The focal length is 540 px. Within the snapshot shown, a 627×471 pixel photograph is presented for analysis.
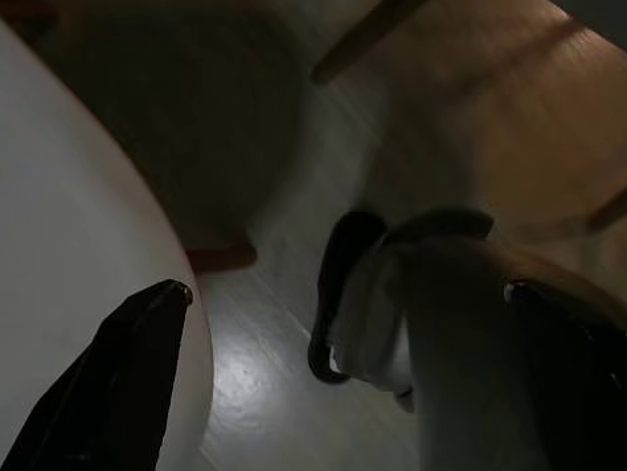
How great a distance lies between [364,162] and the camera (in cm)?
59.3

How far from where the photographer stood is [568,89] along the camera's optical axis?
0.594m

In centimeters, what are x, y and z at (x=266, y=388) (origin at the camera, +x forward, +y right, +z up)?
(61.8, -5.4, -17.5)

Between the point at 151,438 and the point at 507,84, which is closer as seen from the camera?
the point at 151,438

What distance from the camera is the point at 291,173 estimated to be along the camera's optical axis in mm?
588

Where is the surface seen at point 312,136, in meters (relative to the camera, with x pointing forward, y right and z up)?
(0.586, -0.001, 0.106)

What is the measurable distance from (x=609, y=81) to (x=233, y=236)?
447 mm

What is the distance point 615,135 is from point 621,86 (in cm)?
5.4

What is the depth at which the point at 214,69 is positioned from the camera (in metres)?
0.577

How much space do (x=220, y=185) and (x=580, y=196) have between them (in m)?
0.398

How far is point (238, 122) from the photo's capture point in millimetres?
581

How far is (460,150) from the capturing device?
0.593 meters

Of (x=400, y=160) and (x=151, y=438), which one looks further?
(x=400, y=160)

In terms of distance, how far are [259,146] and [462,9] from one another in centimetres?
26.3

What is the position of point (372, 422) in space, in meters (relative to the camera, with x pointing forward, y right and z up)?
(0.625, 0.068, -0.218)

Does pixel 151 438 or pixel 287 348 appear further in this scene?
pixel 287 348

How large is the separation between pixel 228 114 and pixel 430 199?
23.8 cm

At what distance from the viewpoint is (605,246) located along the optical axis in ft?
1.986

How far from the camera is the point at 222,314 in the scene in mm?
609

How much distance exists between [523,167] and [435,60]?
152mm

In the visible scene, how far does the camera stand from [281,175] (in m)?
0.588
